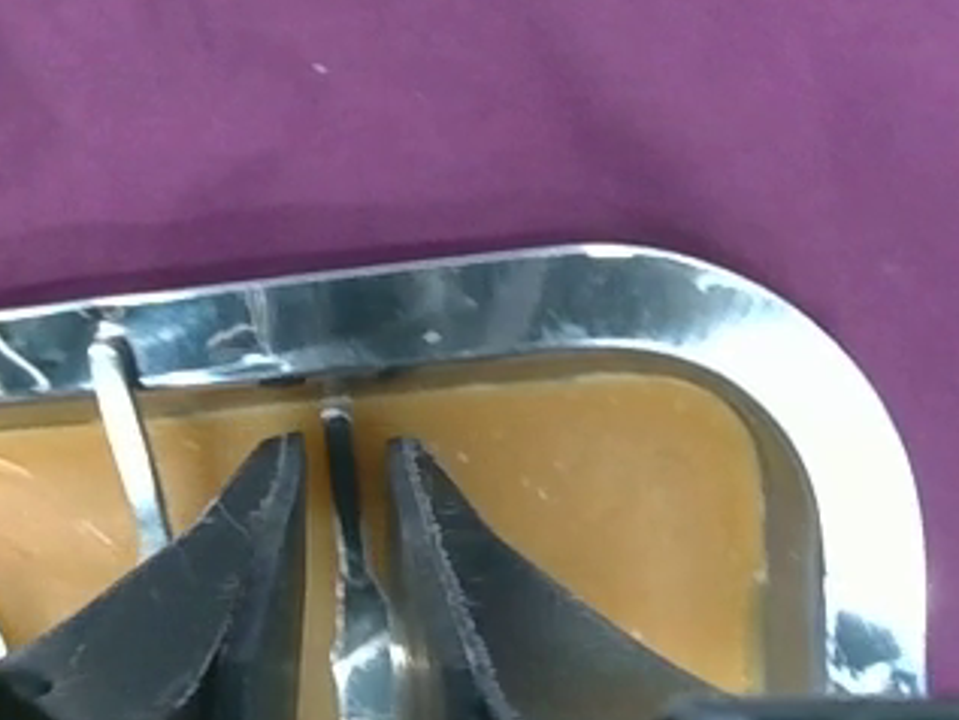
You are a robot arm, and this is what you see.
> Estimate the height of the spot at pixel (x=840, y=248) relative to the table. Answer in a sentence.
It's 0.0 cm up.
